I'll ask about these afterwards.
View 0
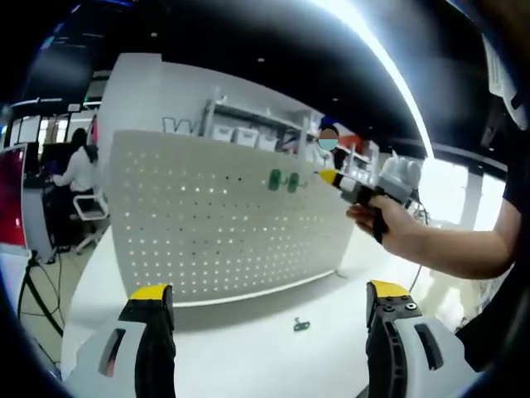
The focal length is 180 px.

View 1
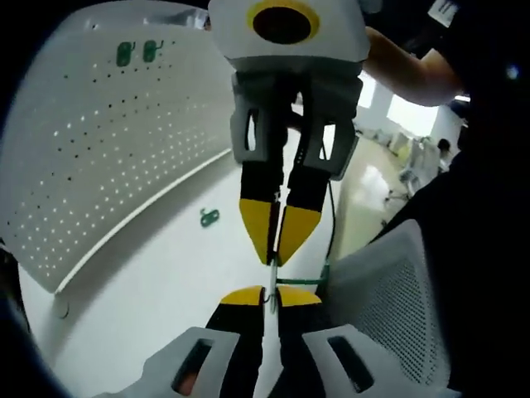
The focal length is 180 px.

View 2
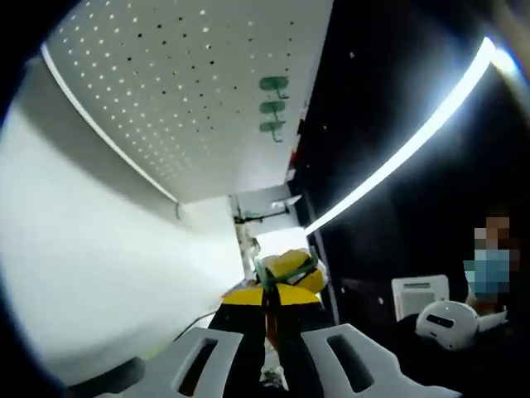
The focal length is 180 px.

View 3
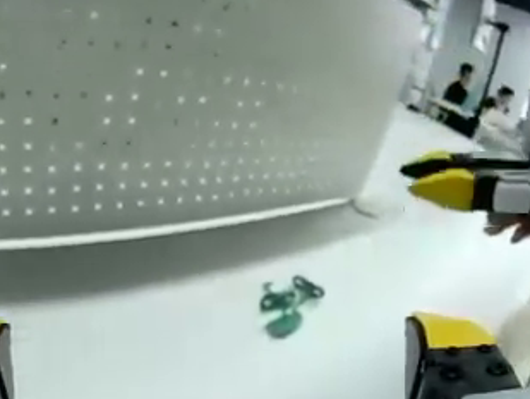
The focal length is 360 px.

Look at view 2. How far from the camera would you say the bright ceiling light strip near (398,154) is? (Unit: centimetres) Depth: 147.0 centimetres.
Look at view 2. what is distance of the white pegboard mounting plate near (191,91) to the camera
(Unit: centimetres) About 20.1 centimetres from the camera.
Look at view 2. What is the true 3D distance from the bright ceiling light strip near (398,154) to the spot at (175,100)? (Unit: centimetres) My estimate is 203.2 centimetres.
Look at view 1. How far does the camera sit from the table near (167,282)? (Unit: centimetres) About 22.1 centimetres from the camera.
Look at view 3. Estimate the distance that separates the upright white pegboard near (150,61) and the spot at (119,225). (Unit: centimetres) About 19.7 centimetres, straight-line.
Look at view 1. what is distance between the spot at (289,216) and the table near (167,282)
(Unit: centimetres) Close to 23.8 centimetres.
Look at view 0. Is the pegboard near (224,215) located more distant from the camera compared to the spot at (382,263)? No
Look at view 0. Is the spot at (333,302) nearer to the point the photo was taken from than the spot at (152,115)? Yes
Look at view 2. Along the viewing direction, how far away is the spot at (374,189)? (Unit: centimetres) Maybe 242.2 centimetres.
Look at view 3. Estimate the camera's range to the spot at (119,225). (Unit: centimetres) Maybe 40.4 centimetres.
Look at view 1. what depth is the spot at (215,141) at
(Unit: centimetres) Looks like 48.1 centimetres.
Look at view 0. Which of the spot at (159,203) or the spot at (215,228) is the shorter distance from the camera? The spot at (159,203) is nearer the lens.
